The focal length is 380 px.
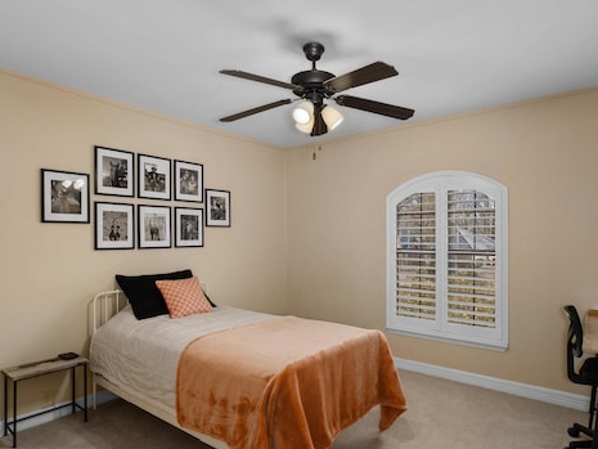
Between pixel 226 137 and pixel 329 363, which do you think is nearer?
pixel 329 363

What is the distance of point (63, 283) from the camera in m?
3.33

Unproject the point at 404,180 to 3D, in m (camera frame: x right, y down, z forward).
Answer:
(1.19, -0.49, 4.21)

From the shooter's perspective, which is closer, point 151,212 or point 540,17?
point 540,17

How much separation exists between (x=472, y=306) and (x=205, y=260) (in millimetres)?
2913

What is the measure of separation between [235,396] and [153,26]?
2.26 meters

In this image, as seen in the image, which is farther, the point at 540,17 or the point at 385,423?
the point at 385,423

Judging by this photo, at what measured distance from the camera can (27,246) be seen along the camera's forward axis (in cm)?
315

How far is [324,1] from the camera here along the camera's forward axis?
2.09 metres

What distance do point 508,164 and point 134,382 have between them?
147 inches

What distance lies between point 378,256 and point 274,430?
2715 mm

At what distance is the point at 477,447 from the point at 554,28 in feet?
9.13

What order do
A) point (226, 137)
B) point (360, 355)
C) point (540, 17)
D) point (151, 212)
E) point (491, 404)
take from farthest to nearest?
point (226, 137) > point (151, 212) > point (491, 404) > point (360, 355) > point (540, 17)

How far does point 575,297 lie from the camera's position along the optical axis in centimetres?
309

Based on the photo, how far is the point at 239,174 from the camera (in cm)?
478

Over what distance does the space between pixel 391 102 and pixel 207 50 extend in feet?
5.58

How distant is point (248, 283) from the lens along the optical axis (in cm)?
482

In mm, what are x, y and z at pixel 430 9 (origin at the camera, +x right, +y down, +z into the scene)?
(736, -1192, 2131)

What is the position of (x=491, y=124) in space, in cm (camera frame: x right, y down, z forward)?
(188, -97, 362)

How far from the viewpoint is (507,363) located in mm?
3438

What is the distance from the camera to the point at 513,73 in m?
2.89

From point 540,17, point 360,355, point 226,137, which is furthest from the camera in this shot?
point 226,137

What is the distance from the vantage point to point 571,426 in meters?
2.74
